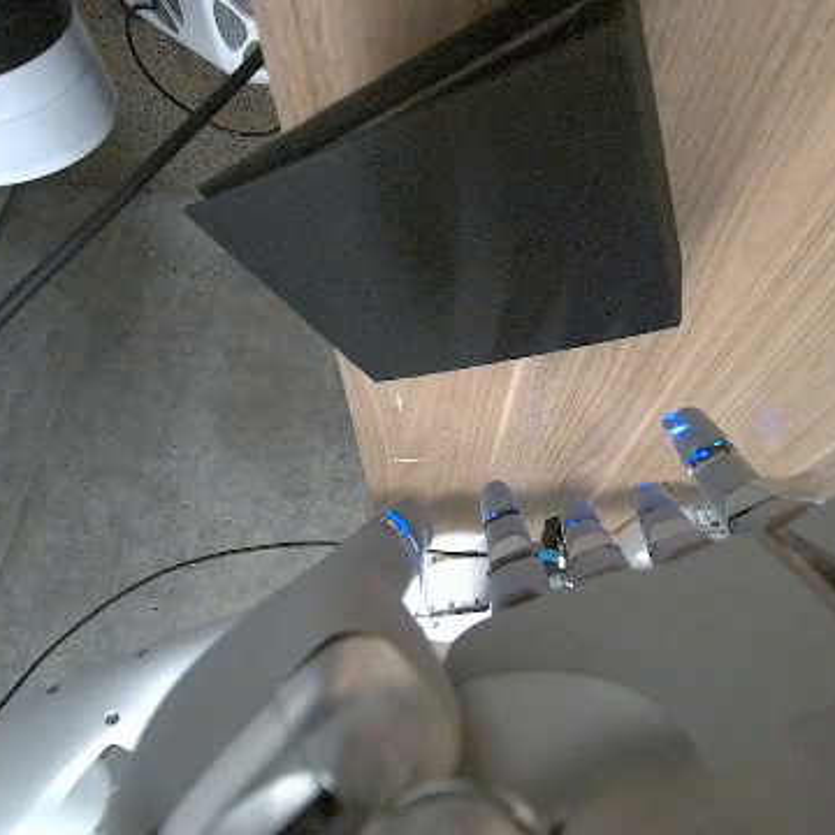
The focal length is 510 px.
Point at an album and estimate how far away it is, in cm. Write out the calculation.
Pixel: (455, 221)
Opposite edges: (212, 237), (661, 152)
Apparent size = √((661 − 212)² + (237 − 152)²) = 457 px
Physical size ≈ 17.3 cm
Distance from the camera = focal length × physical size / apparent size = 510 × 17.3 / 457 = 19.3 cm
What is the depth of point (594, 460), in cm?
44.2
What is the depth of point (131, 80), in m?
0.934
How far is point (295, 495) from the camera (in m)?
0.934
